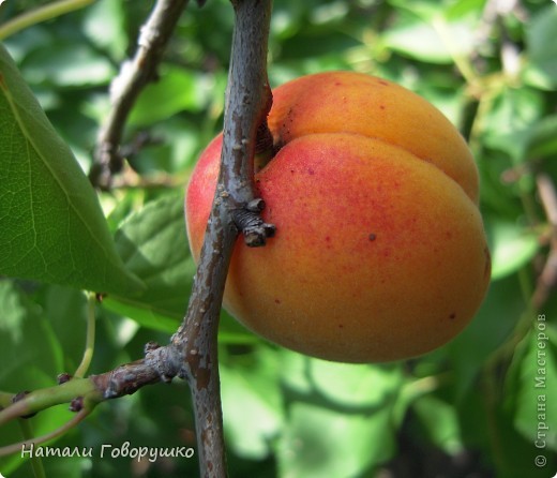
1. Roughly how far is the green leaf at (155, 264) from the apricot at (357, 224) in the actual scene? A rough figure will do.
Approx. 6 cm.
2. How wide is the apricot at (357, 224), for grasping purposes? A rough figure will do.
Approx. 4 cm.
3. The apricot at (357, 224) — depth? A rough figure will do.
Approx. 15 cm.
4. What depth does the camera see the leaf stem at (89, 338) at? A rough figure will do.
Approx. 19 cm.
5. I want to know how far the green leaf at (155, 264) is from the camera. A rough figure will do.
Approx. 20 cm.
